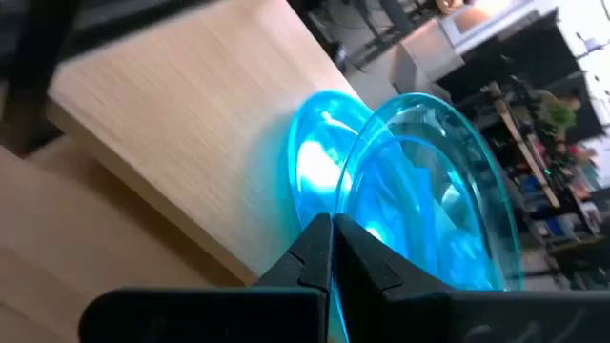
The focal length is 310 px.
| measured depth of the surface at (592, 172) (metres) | 3.702 |
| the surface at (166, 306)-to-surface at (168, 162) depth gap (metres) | 0.086 |
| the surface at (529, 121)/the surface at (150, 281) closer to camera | surface at (150, 281) |
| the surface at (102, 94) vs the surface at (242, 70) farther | surface at (242, 70) |
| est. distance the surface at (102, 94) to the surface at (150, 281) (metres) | 0.084 |
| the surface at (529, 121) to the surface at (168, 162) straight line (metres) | 4.122 |
